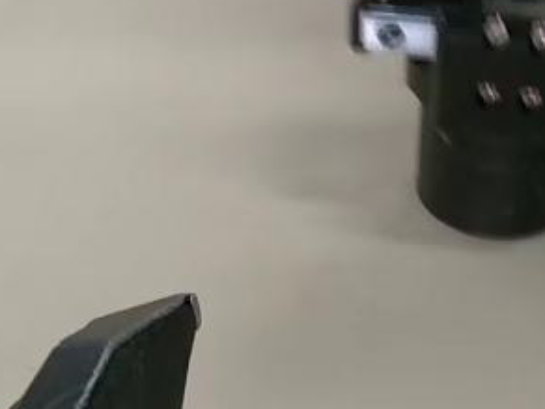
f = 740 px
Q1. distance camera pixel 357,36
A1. 17.8 cm

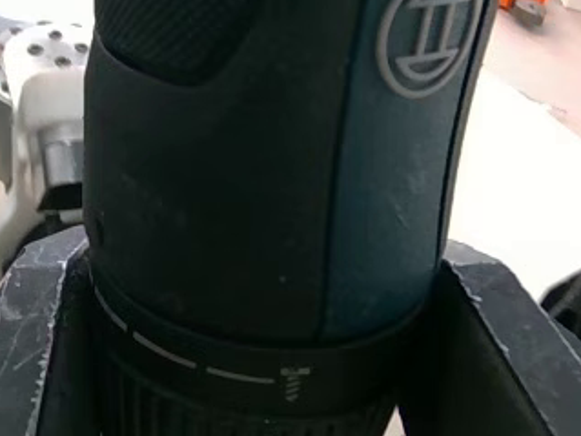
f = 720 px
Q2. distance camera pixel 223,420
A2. 7.3 cm

